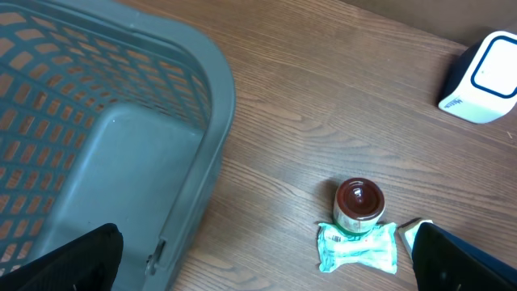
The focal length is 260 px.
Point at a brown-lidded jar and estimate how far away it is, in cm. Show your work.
Location: (359, 196)
Endpoints: (337, 191), (378, 219)
Size in the image = sqrt((378 - 337)^2 + (219 - 191)^2) = 50 px
True size ≈ 6.4 cm
Distance from the camera = focal length * true size / size in the image = 260 * 6.4 / 50 = 33.3 cm
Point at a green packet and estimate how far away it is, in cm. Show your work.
Location: (368, 249)
Endpoints: (318, 247), (396, 248)
Size in the image = sqrt((396 - 318)^2 + (248 - 247)^2) = 78 px
True size ≈ 11.9 cm
Distance from the camera = focal length * true size / size in the image = 260 * 11.9 / 78 = 39.7 cm
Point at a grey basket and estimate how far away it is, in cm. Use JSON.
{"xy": [117, 92], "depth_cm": 41.5}
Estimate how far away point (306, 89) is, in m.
0.488
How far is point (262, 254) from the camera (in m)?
0.438
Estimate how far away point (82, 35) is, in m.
0.248
